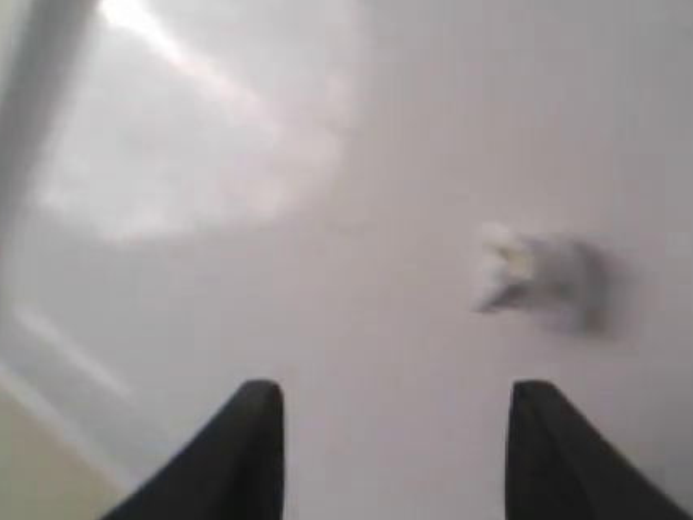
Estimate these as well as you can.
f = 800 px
nearer the camera, the point at column 252, row 301 or the point at column 677, row 59 - the point at column 677, row 59
closest to lens, the point at column 602, row 131 or the point at column 79, row 206 - the point at column 602, row 131
nearer item, the point at column 654, row 344 vs the point at column 187, row 76 - the point at column 654, row 344
